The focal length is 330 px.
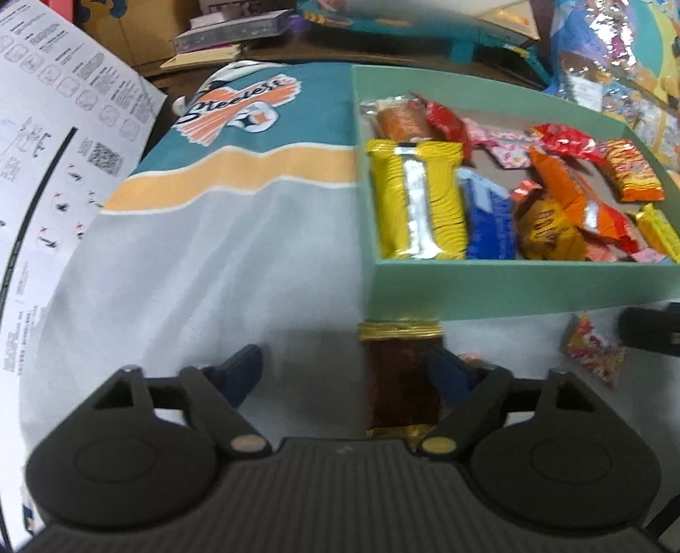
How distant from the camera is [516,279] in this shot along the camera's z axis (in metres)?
0.147

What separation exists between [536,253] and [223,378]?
19.0 centimetres

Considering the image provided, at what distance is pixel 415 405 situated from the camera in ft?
0.511

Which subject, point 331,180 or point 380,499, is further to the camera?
point 331,180

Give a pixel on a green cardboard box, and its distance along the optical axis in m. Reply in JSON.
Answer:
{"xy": [515, 283], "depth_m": 0.151}

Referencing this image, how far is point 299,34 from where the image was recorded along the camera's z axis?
470 millimetres

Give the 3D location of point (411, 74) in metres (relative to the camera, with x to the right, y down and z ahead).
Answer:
(0.071, -0.198, 0.271)

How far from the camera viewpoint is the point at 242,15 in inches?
17.40

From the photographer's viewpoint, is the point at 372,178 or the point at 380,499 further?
the point at 372,178

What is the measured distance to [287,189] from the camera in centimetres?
23.6

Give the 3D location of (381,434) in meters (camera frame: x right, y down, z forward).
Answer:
(0.021, 0.079, 0.148)

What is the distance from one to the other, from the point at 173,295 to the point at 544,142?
0.366 meters

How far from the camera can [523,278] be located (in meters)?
0.147

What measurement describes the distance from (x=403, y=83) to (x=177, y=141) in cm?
24.1

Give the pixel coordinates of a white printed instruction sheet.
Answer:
(47,165)

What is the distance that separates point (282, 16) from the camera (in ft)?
1.304

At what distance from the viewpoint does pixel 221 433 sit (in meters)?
0.064

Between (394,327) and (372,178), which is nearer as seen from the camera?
(394,327)

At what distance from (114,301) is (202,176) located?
0.423ft
